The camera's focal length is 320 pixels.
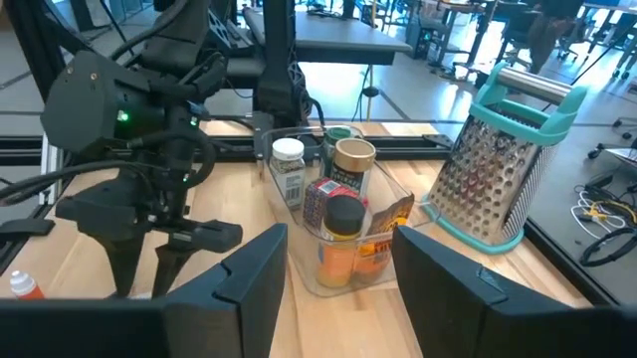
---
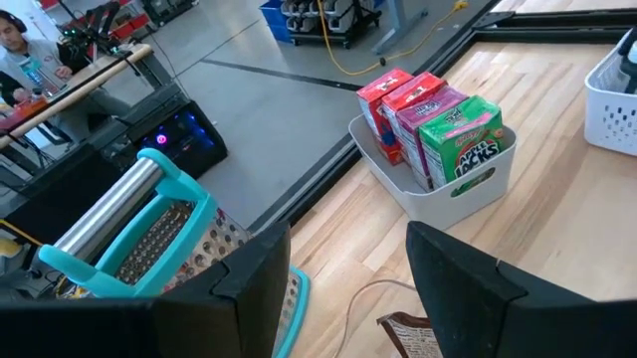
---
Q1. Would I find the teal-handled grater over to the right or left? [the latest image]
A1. left

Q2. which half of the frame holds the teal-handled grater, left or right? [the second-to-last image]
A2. right

